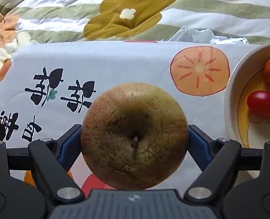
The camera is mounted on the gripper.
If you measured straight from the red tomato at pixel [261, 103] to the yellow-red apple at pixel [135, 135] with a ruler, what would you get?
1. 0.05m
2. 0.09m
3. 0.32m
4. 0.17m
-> 4. 0.17m
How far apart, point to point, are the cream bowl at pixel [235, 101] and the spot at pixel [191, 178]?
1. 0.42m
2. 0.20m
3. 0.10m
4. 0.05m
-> 3. 0.10m
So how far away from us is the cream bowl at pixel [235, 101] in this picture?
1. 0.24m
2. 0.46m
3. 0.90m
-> 1. 0.24m
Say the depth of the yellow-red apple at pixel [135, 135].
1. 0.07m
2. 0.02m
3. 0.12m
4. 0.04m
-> 3. 0.12m
